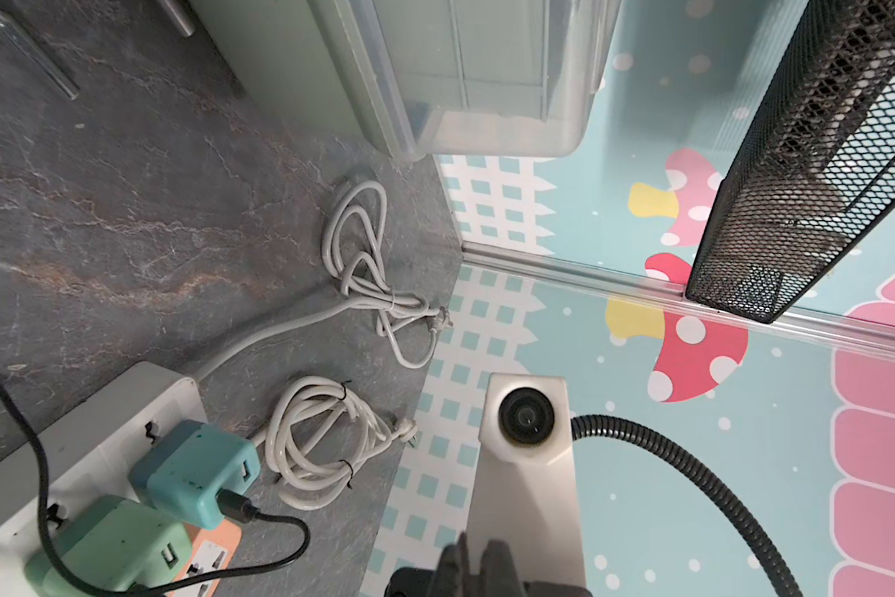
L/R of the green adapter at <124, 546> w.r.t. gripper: left
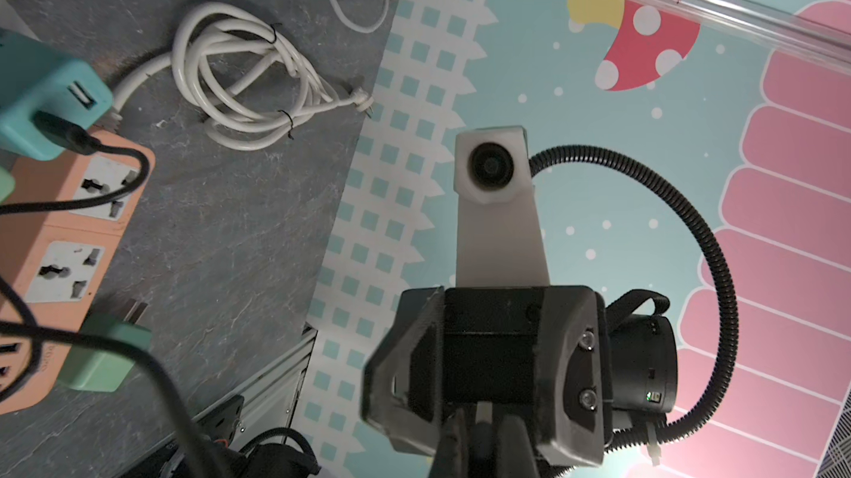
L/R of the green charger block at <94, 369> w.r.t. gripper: left
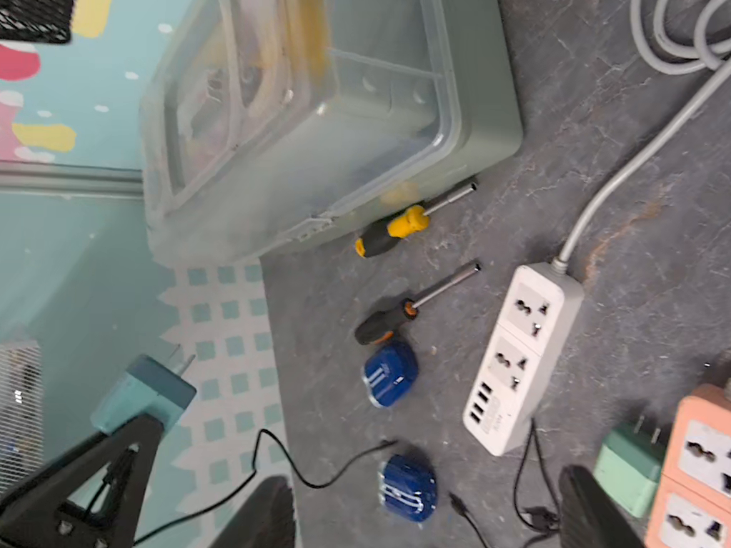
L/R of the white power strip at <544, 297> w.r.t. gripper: right
